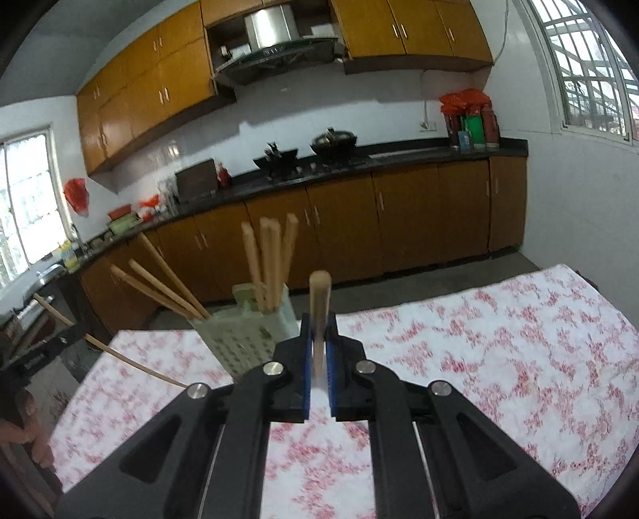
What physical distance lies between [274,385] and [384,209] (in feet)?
4.711

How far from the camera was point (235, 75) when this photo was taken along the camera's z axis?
128.0cm

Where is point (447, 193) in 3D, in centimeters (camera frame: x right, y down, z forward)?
(80.0, -41.8, 132.5)

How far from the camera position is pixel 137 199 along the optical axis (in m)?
2.007

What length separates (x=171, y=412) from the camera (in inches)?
2.09

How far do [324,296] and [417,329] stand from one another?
0.350m

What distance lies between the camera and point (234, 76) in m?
1.280

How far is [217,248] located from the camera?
156.6cm

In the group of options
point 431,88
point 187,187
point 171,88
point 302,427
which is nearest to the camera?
point 302,427

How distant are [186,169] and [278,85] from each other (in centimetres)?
106.4

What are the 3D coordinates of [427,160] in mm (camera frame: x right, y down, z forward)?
(647, -590, 1255)

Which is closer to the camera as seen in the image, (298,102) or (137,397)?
(137,397)

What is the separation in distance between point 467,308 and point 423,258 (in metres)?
1.228

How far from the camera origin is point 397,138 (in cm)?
170.5

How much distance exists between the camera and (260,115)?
1677 mm

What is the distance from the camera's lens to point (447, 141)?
165.9 cm

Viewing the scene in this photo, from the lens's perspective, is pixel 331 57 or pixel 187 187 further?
pixel 187 187
